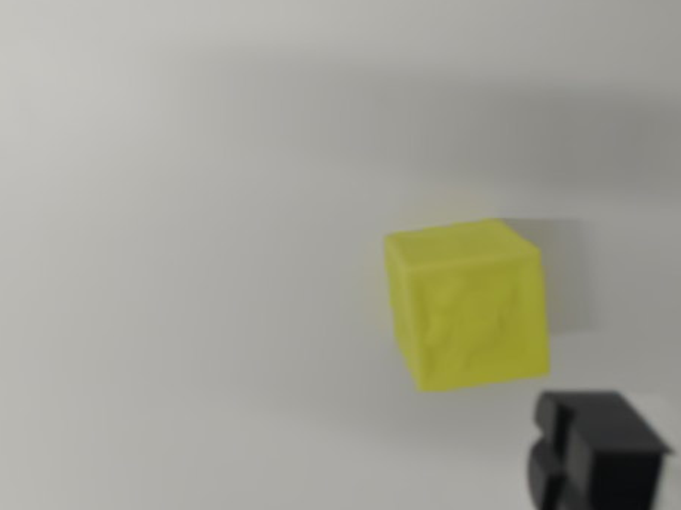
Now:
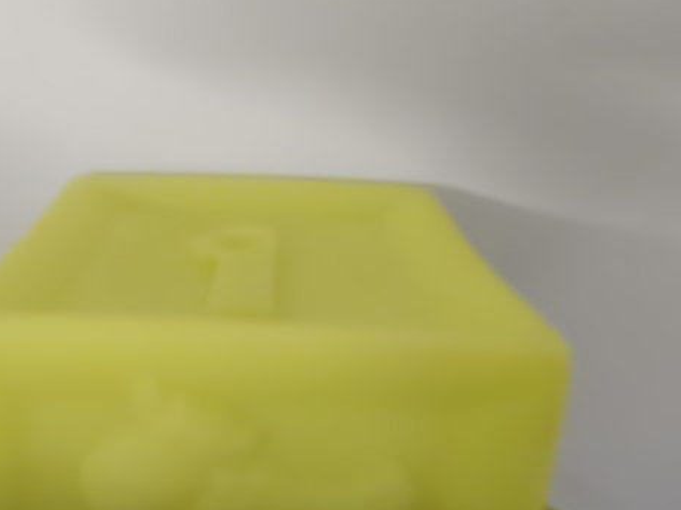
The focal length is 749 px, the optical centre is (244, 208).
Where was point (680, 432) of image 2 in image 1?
[607, 276]
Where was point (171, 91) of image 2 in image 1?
[414, 197]
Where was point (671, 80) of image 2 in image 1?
[571, 163]
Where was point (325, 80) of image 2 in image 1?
[462, 184]
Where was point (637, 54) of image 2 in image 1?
[558, 157]
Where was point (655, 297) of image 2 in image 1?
[585, 231]
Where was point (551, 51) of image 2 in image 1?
[531, 162]
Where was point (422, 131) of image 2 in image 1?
[496, 193]
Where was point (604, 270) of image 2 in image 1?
[566, 226]
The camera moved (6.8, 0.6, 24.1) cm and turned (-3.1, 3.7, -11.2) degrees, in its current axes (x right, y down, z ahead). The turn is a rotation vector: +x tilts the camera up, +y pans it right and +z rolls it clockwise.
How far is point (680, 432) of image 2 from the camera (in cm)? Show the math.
Same point in image 1: (607, 276)
Lens distortion: small
Corrected for the turn = (607, 276) rotated by (3.1, -3.7, 11.2) degrees = (532, 296)
Shift in x = 532 − 680 = -148 px
Pixels from centre = 532 − 244 = 288 px
Depth = (focal length × move right − pixels from centre × move ahead) / shift = (749 × 6.8 − 288 × 24.1) / (-148) = (5093.2 − 6940.8) / (-148) = -1847.6 / (-148) = 12.5 cm
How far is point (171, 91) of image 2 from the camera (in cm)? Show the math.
Same point in image 1: (414, 197)
Lens distortion: small
Corrected for the turn = (414, 197) rotated by (3.1, -3.7, 11.2) degrees = (367, 185)
Shift in x = 367 − 171 = 196 px
Pixels from centre = 367 − 244 = 123 px
Depth = (focal length × move right − pixels from centre × move ahead) / shift = (749 × 6.8 − 123 × 24.1) / 196 = (5093.2 − 2964.3) / 196 = 2128.9 / 196 = 10.9 cm
